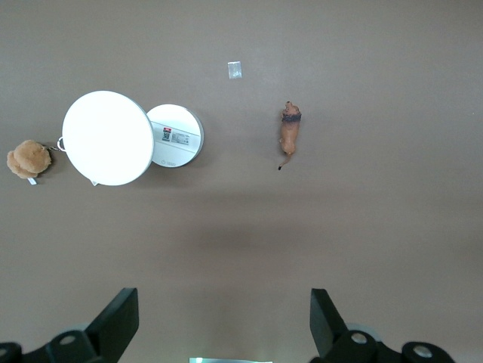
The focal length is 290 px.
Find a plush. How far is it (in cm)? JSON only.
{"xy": [29, 159], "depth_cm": 55.1}
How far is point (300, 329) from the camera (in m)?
0.66
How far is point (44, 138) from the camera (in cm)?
58.4
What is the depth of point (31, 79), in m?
0.56
